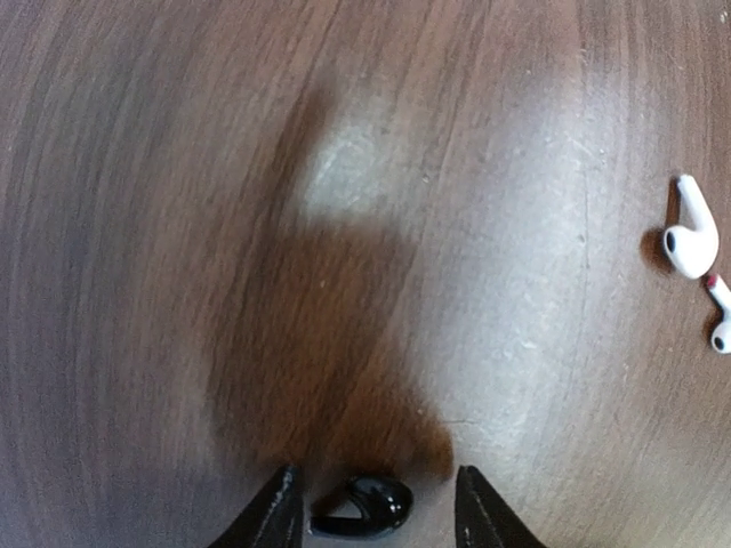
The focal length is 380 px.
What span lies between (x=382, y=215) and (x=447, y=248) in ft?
0.057

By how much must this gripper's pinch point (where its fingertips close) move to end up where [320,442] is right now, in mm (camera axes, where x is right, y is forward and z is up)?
(-15, 1, 12)

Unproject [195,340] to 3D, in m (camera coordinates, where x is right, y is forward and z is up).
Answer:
(-0.044, 0.087, -0.014)

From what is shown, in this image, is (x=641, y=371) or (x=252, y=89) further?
(x=641, y=371)

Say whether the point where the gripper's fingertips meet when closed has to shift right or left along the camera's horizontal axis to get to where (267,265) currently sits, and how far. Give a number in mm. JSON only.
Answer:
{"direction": "left", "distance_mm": 26}

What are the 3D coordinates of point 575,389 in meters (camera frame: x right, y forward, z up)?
(0.058, 0.099, -0.030)

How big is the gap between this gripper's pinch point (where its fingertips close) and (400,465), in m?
0.008

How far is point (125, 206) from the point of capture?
80 millimetres

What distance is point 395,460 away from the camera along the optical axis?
9.6cm

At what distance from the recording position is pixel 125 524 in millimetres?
92

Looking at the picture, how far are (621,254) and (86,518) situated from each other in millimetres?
194

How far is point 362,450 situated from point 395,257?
5.1 cm

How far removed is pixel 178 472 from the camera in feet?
0.299

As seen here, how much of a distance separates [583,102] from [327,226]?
7.8cm

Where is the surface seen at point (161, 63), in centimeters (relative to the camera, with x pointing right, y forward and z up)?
(-5.4, 7.6, 5.6)

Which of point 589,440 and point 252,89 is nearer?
point 252,89

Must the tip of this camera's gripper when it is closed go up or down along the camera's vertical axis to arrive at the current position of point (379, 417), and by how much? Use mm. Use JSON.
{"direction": "up", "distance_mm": 19}

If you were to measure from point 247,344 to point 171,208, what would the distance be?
0.038 m

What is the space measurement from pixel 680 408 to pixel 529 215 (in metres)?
0.098

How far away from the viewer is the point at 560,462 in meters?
0.103

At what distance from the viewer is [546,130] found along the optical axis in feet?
0.289

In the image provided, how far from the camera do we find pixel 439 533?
63 millimetres

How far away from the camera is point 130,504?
91 millimetres

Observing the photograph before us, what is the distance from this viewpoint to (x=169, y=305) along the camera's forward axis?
8.5cm
